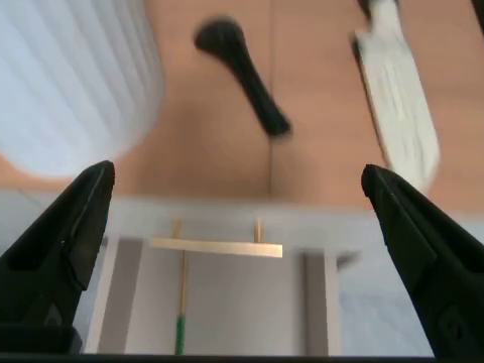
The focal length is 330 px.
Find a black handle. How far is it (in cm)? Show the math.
Location: (219, 36)
Endpoints: (206, 23), (288, 123)
Size in the image = √((288 − 206)² + (123 − 23)²) = 129 px
Real size ≈ 12.7 cm
Distance from the camera = focal length × real size ÷ size in the image = 330 × 12.7 ÷ 129 = 32.5 cm
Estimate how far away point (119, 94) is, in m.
0.225
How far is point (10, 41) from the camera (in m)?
0.162
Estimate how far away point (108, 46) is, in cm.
19.4
